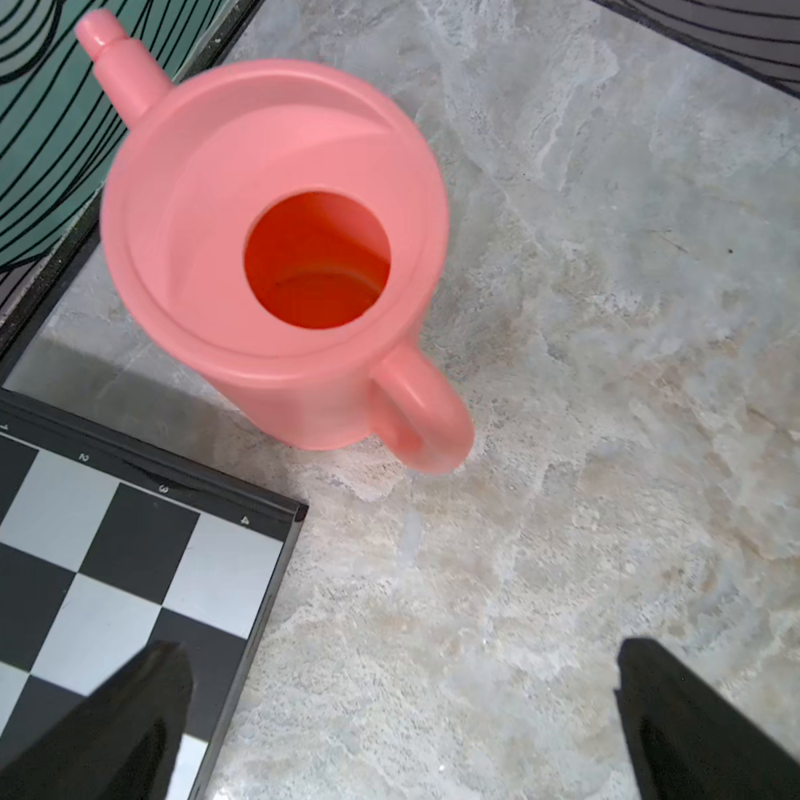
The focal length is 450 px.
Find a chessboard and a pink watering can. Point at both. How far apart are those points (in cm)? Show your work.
Chessboard: at (43, 545), depth ≈ 17.5 cm
Pink watering can: at (278, 212), depth ≈ 12.9 cm
Difference across the image ≈ 14.7 cm
Depth difference = 17.5 - 12.9 = 4.6 cm
Distance = sqrt(difference across the image^2 + depth difference^2) = sqrt(14.7^2 + 4.6^2) = 15.4 cm
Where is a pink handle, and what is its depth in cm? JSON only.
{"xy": [420, 418], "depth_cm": 13.4}
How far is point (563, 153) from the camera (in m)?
0.274
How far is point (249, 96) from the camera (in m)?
0.127
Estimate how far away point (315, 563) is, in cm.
21.5
